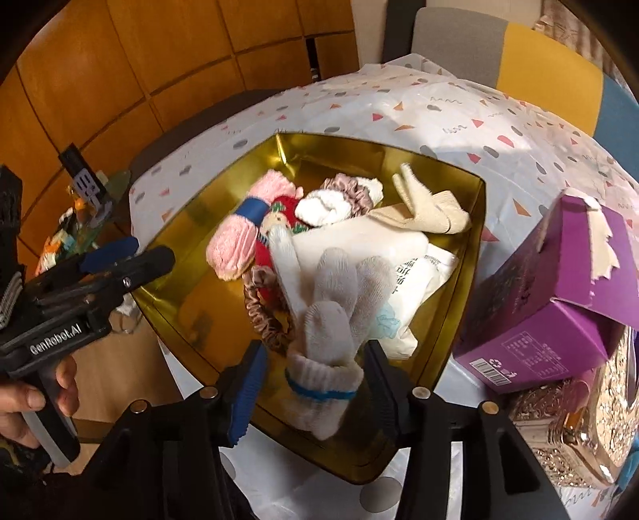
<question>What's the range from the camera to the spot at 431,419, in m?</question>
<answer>0.060 meters.</answer>
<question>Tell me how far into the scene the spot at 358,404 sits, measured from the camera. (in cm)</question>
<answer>15.7 centimeters.</answer>
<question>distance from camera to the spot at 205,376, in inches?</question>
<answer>5.7 inches.</answer>
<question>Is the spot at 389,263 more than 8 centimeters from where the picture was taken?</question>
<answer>Yes.</answer>
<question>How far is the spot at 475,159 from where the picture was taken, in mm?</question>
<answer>279 millimeters.</answer>
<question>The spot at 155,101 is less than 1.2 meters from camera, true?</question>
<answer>Yes.</answer>
